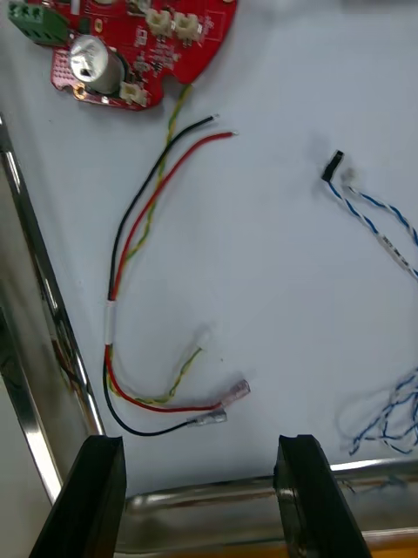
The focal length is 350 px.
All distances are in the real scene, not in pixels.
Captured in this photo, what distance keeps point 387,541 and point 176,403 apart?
0.398 feet

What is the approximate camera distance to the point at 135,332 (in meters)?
0.178

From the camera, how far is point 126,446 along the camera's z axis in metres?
0.196

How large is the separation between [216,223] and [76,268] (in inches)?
2.88

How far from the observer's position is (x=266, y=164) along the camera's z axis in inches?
5.99

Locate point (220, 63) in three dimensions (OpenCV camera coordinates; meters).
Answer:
(0.008, -0.091, 0.143)

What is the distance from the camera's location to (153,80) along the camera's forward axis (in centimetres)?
13.6

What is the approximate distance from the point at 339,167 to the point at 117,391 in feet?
0.516

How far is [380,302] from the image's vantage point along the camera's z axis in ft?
0.543

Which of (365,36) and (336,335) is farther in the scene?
(336,335)

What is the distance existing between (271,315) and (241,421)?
0.208ft

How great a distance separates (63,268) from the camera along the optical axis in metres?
0.171

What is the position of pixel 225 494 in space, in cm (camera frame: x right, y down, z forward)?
(1.3, 12.3, 19.4)

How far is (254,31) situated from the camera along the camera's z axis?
0.458ft

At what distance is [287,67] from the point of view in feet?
0.466

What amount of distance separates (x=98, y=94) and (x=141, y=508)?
216 millimetres

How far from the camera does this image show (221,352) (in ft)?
0.582

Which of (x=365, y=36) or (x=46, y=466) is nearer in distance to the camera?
(x=365, y=36)

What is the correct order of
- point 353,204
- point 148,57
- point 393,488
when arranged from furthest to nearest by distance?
point 393,488
point 353,204
point 148,57

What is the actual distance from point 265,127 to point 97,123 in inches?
2.91

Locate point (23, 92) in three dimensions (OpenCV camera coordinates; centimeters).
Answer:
(-7.9, -8.3, 15.1)

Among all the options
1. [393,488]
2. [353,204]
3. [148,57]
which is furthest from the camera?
[393,488]

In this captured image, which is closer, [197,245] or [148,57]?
[148,57]
